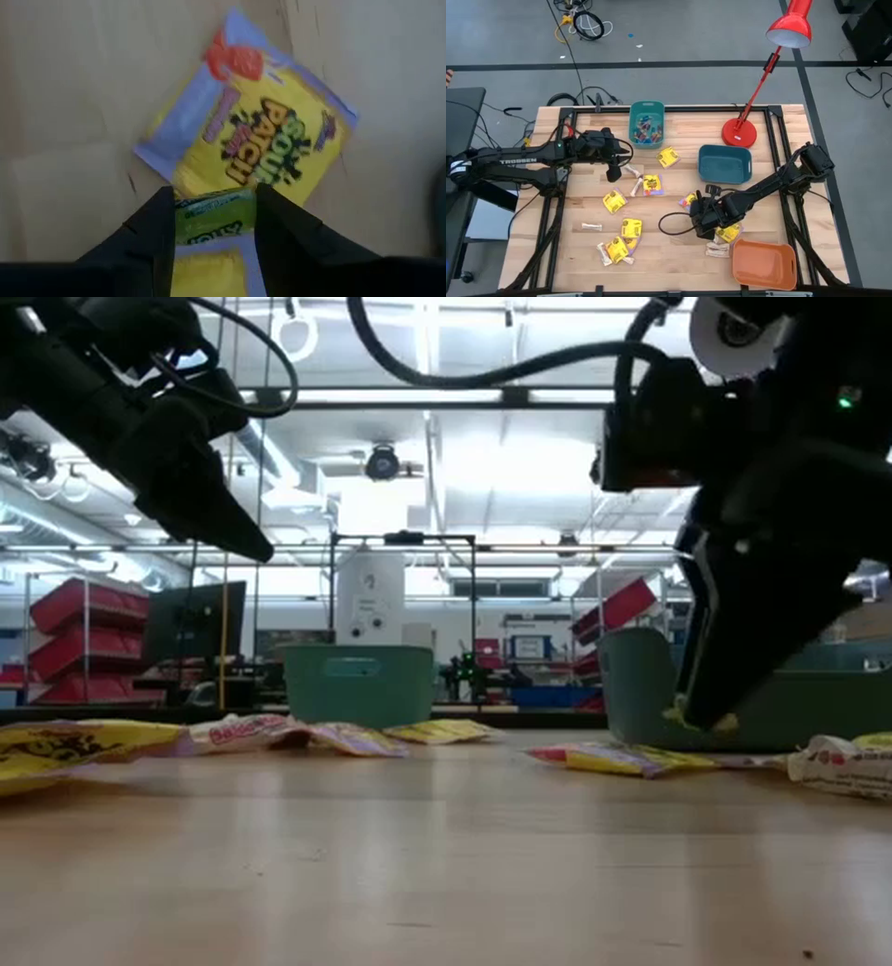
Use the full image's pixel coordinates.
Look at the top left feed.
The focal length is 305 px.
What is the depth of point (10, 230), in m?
0.122
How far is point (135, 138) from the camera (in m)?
0.132
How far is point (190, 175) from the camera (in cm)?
13.0
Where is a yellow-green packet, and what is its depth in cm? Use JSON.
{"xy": [215, 211], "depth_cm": 9.4}
